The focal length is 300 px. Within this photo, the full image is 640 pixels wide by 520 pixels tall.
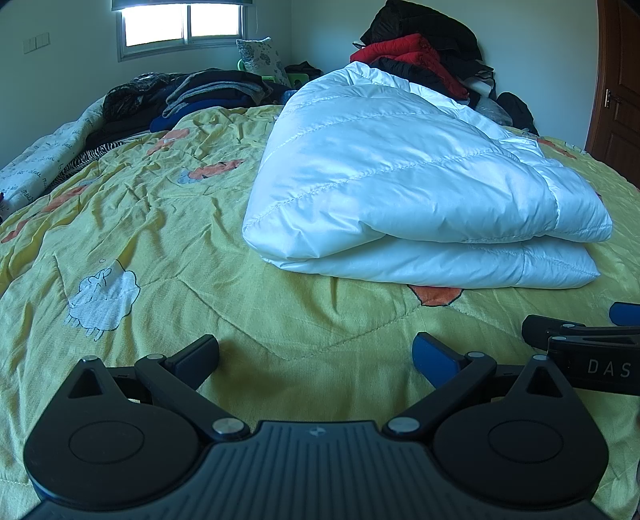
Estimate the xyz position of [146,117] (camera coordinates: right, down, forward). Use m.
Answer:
(-0.499, -0.434, 0.700)

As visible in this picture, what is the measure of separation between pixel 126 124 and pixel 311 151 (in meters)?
0.830

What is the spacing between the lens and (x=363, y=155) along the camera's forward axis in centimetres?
16.0

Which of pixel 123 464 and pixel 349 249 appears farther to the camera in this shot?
pixel 349 249

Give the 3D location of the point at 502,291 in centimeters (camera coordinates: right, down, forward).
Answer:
(13.0, 1.8, 17.9)

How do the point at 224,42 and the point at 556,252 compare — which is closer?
the point at 556,252

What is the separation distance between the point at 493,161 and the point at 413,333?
10.9 cm

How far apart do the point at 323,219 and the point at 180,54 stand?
2.345 meters

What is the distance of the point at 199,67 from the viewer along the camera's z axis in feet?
5.908

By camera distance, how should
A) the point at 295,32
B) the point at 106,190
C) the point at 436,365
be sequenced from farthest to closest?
1. the point at 295,32
2. the point at 106,190
3. the point at 436,365

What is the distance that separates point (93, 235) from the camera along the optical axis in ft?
0.752

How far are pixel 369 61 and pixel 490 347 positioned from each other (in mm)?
1919

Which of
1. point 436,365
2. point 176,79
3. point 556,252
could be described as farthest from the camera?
point 176,79

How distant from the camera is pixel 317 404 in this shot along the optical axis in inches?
5.00

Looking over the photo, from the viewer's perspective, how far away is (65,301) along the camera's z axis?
0.170m

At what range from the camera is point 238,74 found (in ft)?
2.018

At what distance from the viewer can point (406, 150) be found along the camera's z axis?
157 millimetres

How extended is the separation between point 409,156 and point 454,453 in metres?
0.147

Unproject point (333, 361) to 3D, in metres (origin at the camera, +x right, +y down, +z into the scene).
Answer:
(0.008, 0.048, 0.146)

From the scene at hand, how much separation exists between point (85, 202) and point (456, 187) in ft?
1.463

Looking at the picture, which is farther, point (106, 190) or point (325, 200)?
point (106, 190)

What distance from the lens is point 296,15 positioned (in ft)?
7.027

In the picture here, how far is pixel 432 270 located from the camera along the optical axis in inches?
6.66
